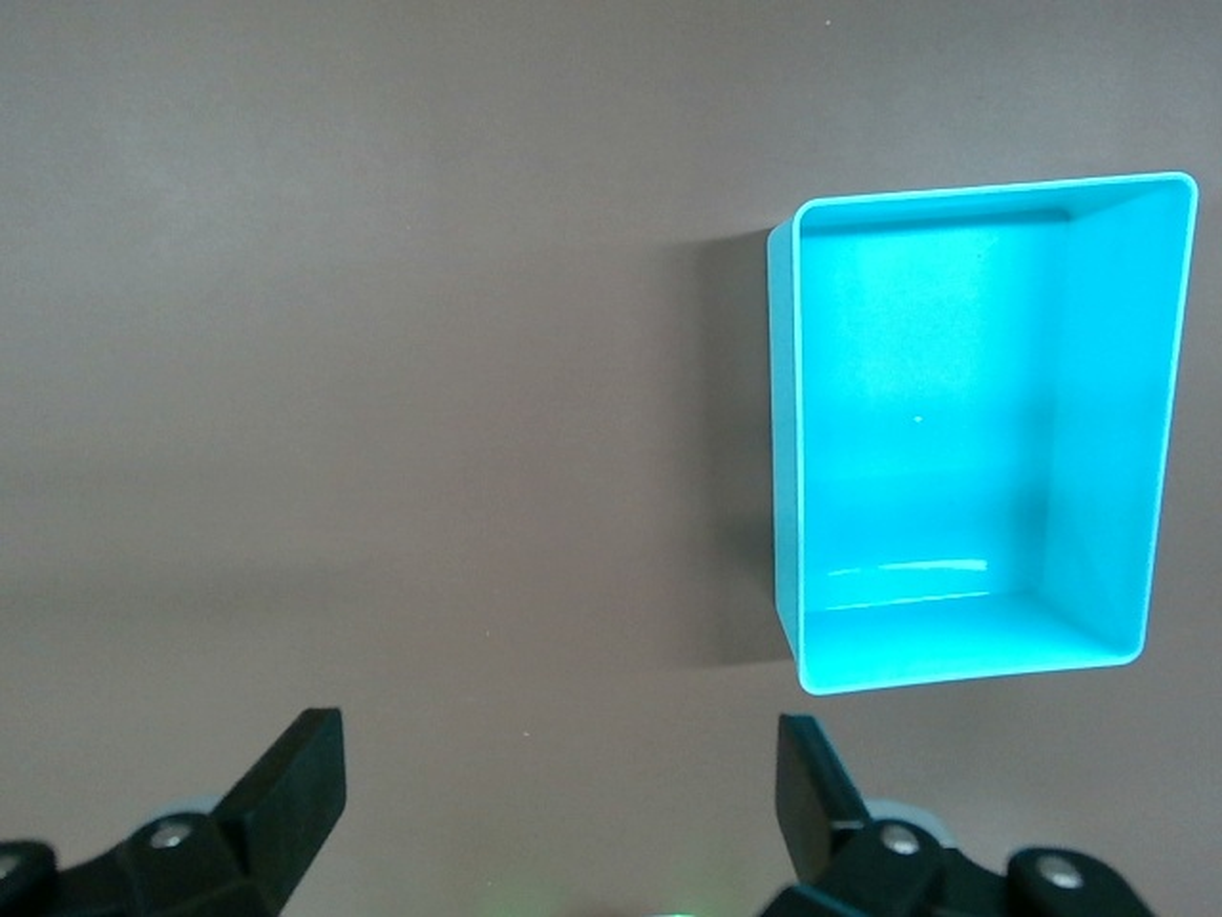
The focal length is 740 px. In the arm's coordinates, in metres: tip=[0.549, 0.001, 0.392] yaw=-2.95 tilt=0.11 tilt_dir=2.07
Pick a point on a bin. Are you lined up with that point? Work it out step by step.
Bin: at (789, 461)
Going straight down, the gripper lands at: (577, 425)
Offset right in the picture ≈ 0.143 m
Offset up in the picture ≈ -0.018 m
Picture right, in the arm's axes = (cos(yaw), sin(yaw)) = (cos(-2.95), sin(-2.95)) = (-0.982, -0.190)
Picture up, in the arm's axes = (-sin(yaw), cos(yaw)) = (0.190, -0.982)
Move = offset right × picture right + offset up × picture up = 0.143 × (-0.982, -0.190) + (-0.018) × (0.190, -0.982) = (-0.144, -0.009) m
Target = tip + move = (0.549, 0.001) + (-0.144, -0.009) = (0.405, -0.008) m
Length of the move = √((-0.144)² + (-0.009)²) = 0.144 m
Lined up (within 0.02 m)? 0.144 ≥ 0.02, so no
